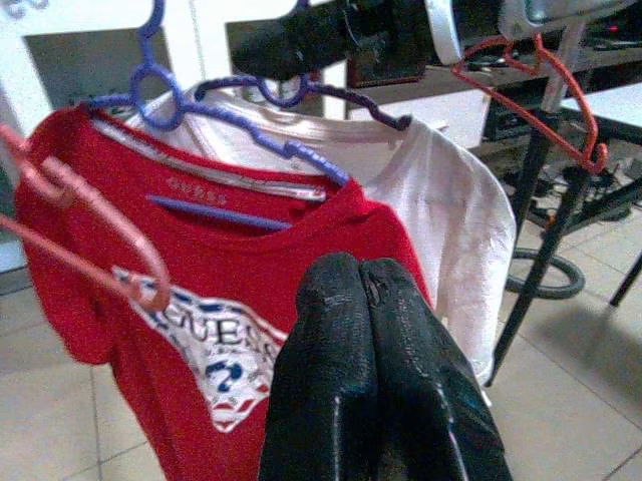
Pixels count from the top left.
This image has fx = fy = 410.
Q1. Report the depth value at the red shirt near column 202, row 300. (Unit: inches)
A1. Roughly 13.9 in

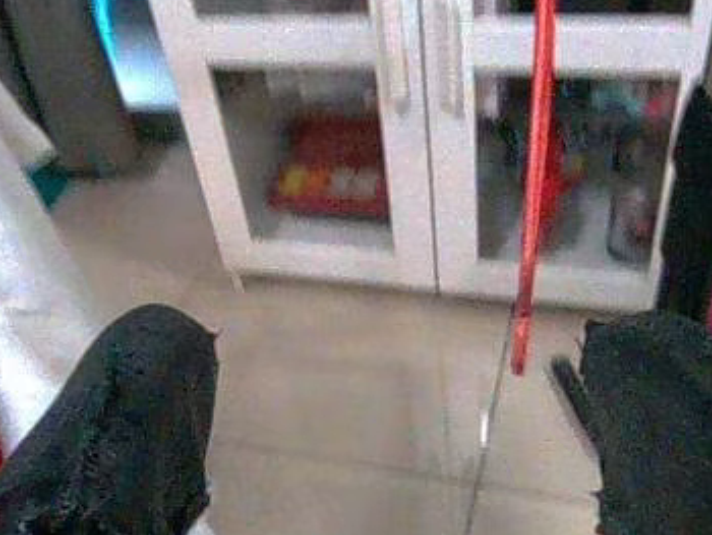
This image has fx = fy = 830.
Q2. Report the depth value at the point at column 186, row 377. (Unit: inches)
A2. Roughly 3.4 in

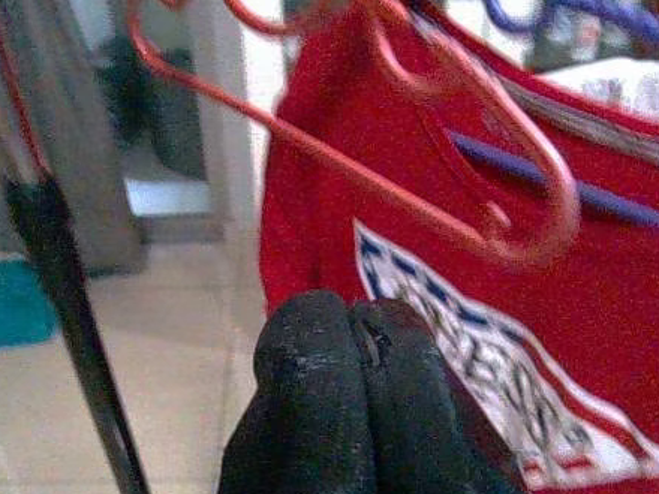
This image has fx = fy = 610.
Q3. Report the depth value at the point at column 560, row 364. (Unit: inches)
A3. Roughly 13.3 in

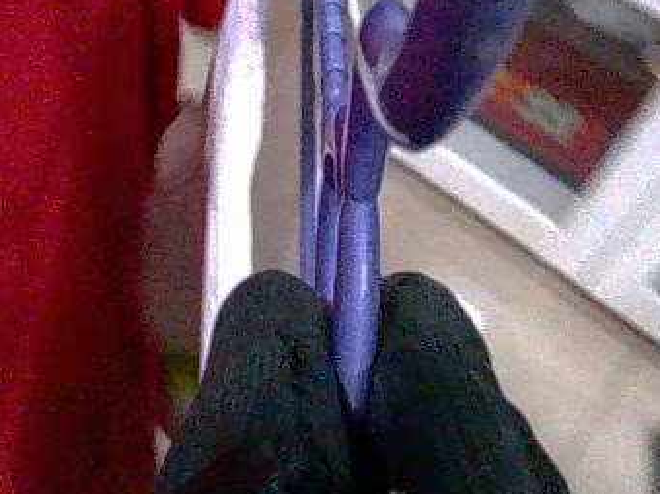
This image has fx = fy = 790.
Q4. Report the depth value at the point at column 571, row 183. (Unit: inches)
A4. Roughly 41.7 in

